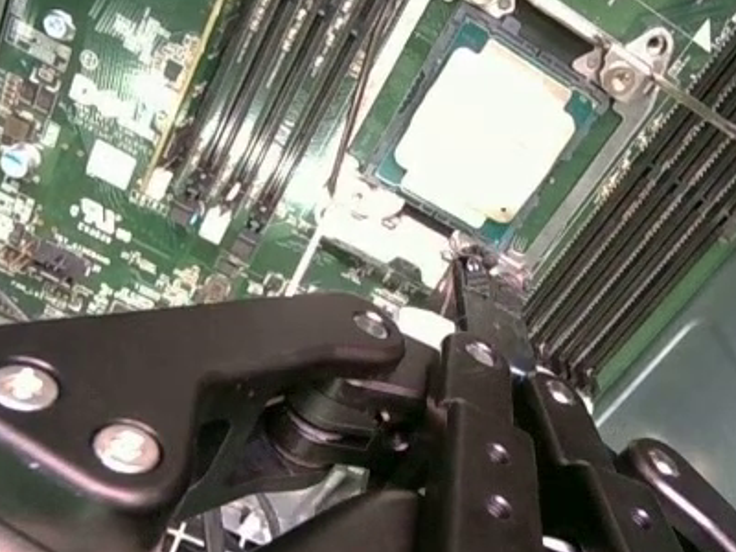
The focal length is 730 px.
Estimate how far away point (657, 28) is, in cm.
20.0
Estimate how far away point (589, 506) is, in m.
0.098
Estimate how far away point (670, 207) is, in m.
0.229
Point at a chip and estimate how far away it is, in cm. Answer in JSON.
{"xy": [488, 129], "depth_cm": 21.0}
